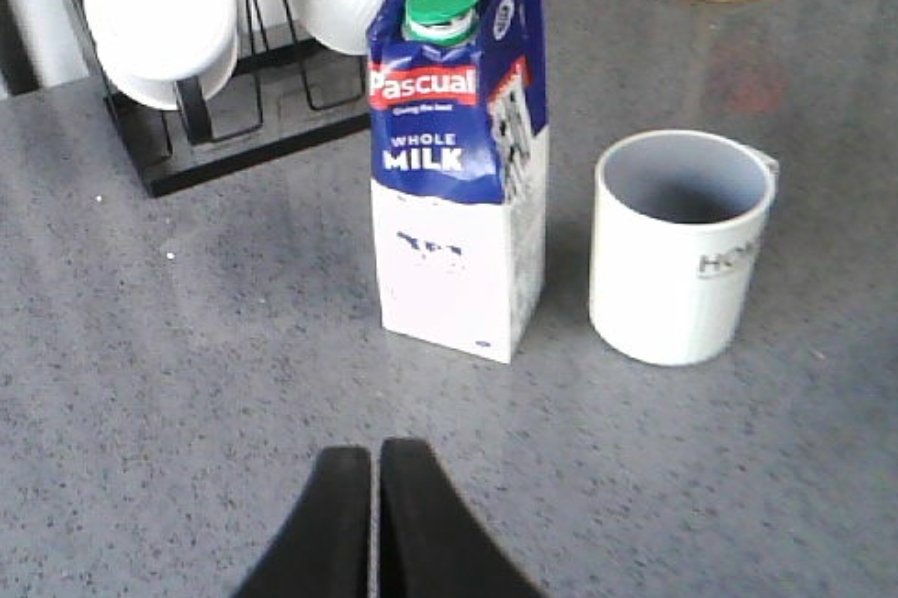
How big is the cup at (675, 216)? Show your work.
True size: about 11.9 cm
Opposite edges: (635, 357), (699, 132)
Size in the image = sqrt((699 - 635)^2 + (357 - 132)^2) = 234 px
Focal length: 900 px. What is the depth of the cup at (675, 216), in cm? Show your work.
Depth = focal length * true size / size in the image = 900 * 11.9 / 234 = 45.8 cm
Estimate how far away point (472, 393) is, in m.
0.463
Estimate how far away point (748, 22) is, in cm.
70.4
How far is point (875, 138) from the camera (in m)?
0.580
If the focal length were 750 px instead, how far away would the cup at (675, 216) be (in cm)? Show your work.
Depth = focal length * true size / size in the image = 750 * 11.9 / 234 = 38.1 cm
